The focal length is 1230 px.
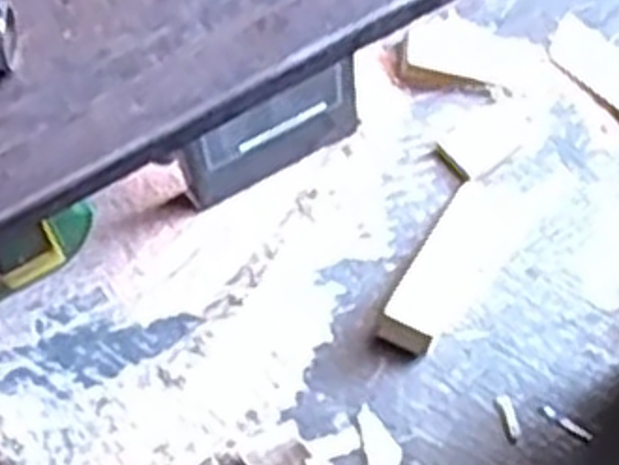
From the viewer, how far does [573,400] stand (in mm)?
611

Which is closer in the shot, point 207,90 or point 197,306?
point 207,90

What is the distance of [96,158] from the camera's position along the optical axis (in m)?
0.412

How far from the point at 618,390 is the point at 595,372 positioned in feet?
0.049

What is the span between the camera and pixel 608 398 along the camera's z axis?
24.00 inches

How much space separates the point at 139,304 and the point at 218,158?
88mm

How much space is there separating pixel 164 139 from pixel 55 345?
25.3cm

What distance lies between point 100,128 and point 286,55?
6.7cm

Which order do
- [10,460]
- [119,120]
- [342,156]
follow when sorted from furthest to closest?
[342,156] → [10,460] → [119,120]

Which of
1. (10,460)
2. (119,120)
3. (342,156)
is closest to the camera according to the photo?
(119,120)

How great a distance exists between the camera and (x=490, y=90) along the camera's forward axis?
2.282 feet

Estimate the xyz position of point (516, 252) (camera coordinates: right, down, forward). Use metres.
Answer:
(0.111, 0.010, 0.651)

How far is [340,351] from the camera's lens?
0.630 metres

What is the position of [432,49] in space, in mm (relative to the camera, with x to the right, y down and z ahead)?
(70, -104, 704)

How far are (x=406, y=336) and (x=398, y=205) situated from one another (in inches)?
3.34

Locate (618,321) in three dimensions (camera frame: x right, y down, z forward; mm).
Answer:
(161, 46, 629)

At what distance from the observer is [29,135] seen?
0.417 metres

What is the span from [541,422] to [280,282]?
0.155m

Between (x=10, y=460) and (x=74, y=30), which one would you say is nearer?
(x=74, y=30)

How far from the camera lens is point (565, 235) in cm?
65.6

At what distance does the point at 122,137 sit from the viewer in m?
0.415

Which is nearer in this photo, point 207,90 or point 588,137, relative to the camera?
point 207,90

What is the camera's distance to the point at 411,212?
2.179 feet
